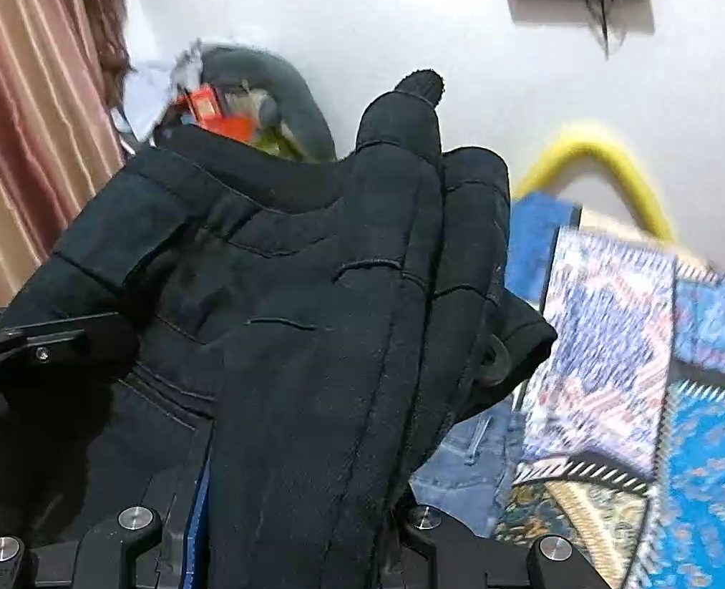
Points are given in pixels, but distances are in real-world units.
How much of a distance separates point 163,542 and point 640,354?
19.24 inches

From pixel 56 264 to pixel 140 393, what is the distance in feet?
0.21

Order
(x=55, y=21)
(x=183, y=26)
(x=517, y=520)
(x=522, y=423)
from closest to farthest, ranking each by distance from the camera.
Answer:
(x=517, y=520), (x=522, y=423), (x=55, y=21), (x=183, y=26)

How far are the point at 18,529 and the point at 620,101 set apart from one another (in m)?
1.40

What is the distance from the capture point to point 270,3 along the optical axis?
131.2cm

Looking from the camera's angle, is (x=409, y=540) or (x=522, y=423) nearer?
(x=409, y=540)

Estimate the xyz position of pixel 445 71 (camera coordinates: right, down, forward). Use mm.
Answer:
(279, -675, 1214)

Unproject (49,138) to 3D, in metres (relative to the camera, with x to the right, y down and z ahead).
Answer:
(-1.062, -0.585, 1.197)

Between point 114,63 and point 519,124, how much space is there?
1.58 meters

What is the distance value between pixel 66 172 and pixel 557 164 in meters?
1.61

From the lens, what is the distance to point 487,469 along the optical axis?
343mm

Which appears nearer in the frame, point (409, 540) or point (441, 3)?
point (409, 540)

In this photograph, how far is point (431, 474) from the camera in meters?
0.36

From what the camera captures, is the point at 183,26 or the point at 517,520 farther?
the point at 183,26

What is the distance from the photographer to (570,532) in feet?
0.84

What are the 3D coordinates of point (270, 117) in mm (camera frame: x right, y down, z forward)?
(-289, -606, 1399)

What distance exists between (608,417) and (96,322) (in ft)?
1.42

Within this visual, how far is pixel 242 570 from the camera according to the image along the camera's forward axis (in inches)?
2.60

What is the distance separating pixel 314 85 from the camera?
144.5 centimetres

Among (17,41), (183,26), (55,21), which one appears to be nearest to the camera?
(17,41)

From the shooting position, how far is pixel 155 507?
0.07 meters

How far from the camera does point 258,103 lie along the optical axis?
1362 millimetres

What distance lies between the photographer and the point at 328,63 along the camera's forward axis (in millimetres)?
1370
